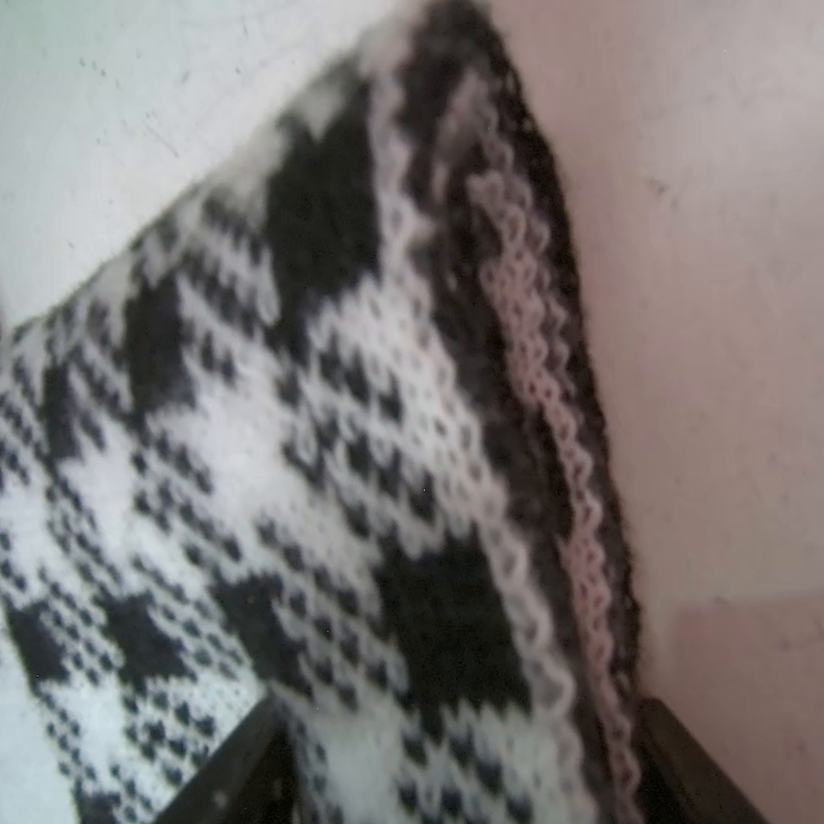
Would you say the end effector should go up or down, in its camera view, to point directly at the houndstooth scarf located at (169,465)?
up
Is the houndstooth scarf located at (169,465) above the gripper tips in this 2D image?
yes
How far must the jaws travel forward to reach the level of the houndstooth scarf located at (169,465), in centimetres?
0.6 cm
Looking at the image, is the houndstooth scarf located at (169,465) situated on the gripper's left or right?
left
